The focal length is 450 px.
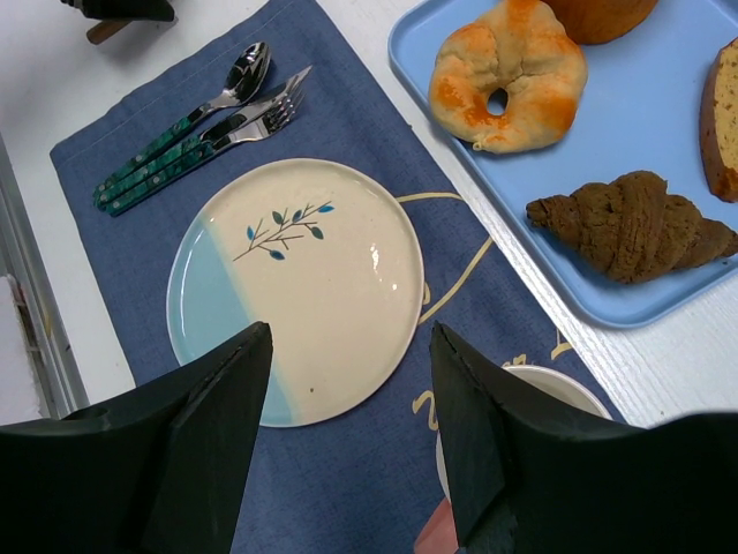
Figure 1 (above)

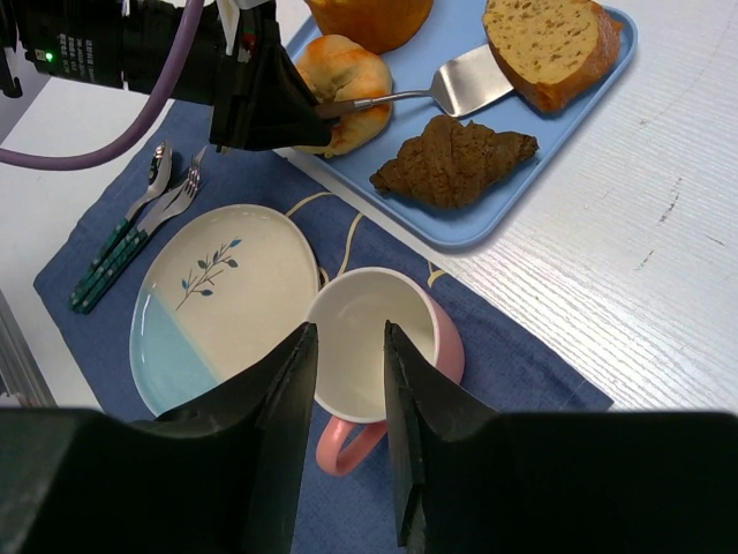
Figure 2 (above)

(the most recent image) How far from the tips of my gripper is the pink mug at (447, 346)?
Approximately 117 mm.
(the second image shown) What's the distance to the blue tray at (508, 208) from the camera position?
Approximately 330 mm.
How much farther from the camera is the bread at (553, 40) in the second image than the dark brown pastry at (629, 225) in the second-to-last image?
69 mm.
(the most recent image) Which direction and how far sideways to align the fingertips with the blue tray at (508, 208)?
Right: 106 mm.
